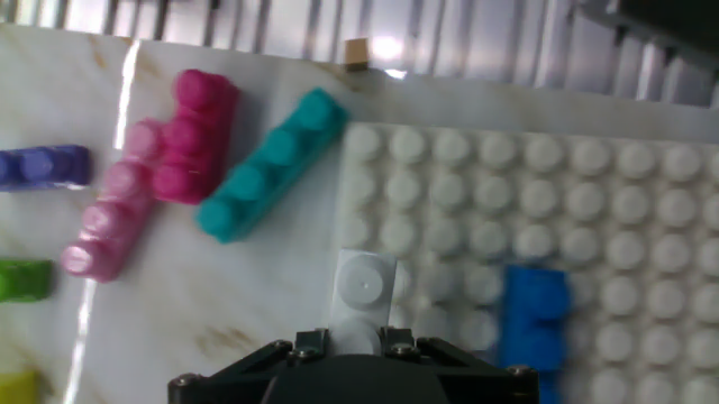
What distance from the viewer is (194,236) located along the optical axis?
399 millimetres

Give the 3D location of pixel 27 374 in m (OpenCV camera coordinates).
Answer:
(-0.257, 0.136, 0.389)

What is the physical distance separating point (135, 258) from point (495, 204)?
278mm

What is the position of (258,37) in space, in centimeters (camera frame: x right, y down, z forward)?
(-8.2, -12.7, 40.4)

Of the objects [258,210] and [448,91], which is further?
[448,91]

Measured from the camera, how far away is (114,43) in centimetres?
40.3

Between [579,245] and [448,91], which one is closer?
[579,245]

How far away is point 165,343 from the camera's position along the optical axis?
39.8 cm

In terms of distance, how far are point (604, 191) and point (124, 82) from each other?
0.37 meters

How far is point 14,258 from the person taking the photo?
40.2cm

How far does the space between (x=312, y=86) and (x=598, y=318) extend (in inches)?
10.70

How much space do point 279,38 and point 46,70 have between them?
0.19m

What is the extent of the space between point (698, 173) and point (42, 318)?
50.1 centimetres

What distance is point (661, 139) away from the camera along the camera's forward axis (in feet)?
1.29

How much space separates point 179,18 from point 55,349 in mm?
278

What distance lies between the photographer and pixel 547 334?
0.32m

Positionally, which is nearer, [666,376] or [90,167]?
[666,376]

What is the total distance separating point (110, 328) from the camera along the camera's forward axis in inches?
15.71

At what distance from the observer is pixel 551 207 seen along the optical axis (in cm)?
35.4

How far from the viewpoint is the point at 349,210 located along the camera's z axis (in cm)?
36.5

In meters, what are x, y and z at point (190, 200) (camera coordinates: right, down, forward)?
(-0.122, 0.002, 0.359)
